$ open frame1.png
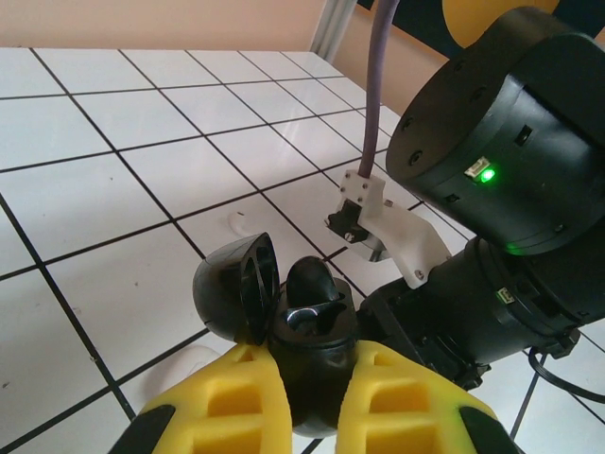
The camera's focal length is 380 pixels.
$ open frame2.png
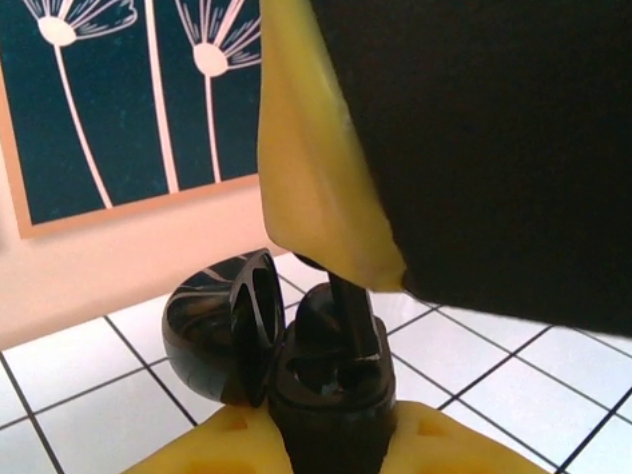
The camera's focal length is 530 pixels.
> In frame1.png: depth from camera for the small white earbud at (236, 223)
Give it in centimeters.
I'd say 33.6 cm.
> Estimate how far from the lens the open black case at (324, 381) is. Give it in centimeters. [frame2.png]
The open black case at (324, 381) sits about 8.3 cm away.
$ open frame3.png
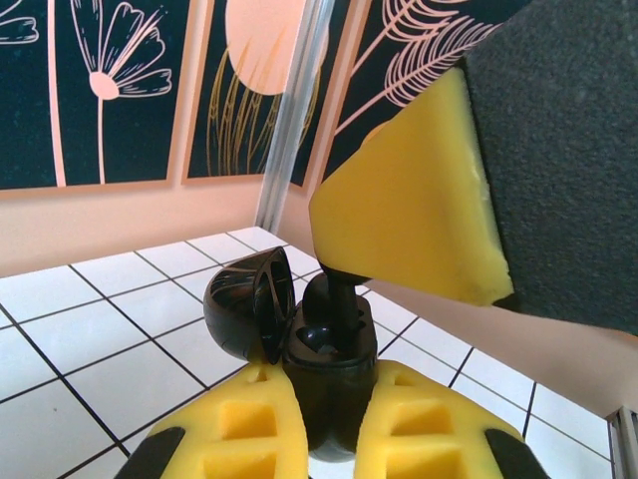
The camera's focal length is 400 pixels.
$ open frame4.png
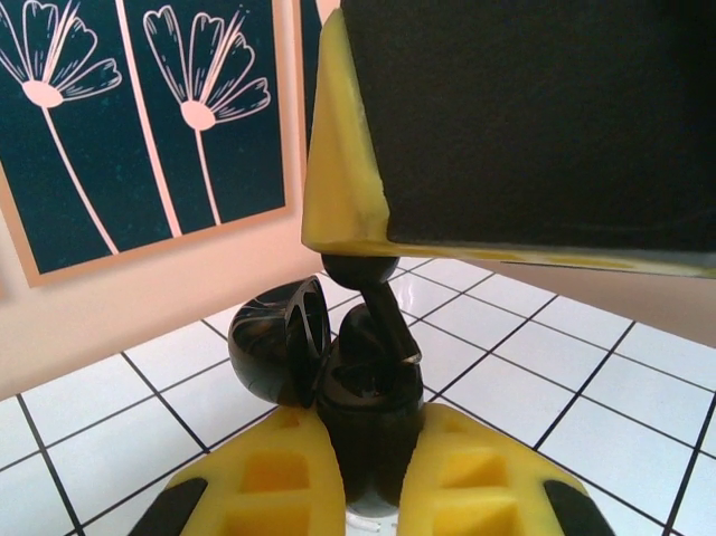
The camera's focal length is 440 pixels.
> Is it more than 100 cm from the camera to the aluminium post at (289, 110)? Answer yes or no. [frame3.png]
no
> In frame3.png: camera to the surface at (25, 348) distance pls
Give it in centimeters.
40.2 cm from the camera.
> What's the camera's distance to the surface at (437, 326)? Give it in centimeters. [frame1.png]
I'd estimate 19.1 cm.
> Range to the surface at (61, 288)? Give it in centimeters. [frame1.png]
Its depth is about 24.2 cm.
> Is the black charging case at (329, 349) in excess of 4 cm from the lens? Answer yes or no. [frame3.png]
yes
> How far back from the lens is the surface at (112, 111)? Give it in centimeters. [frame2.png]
48.8 cm from the camera.
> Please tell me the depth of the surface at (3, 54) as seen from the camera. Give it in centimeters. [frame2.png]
The surface at (3, 54) sits about 41.3 cm away.
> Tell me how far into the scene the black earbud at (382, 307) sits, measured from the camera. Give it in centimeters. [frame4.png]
It's 8.8 cm away.
